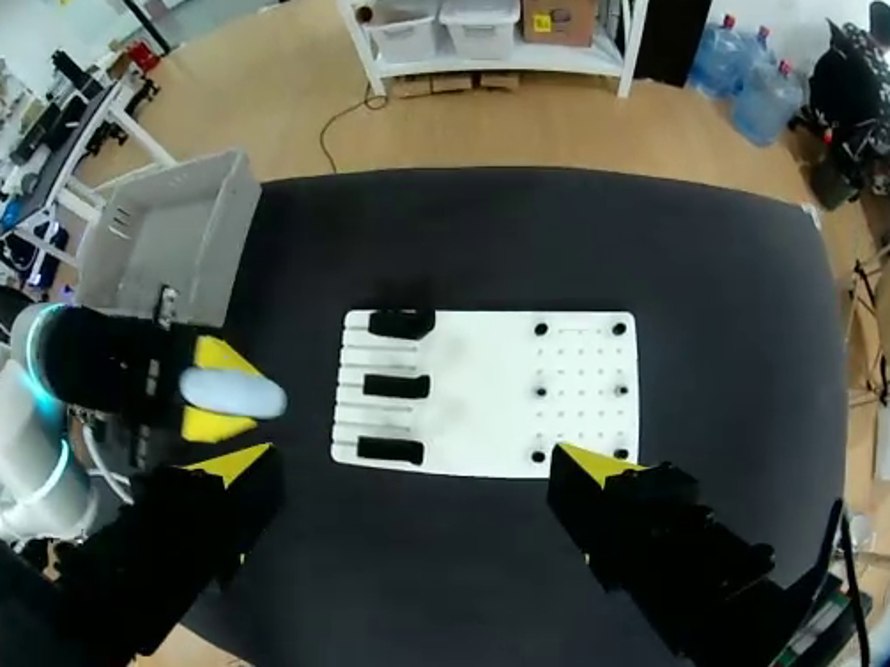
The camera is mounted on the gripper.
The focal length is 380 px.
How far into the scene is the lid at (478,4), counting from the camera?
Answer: about 111.3 centimetres
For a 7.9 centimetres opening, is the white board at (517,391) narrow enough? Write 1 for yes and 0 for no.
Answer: 0
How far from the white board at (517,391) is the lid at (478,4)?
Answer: about 156.3 centimetres
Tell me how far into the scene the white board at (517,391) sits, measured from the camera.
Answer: about 33.5 centimetres
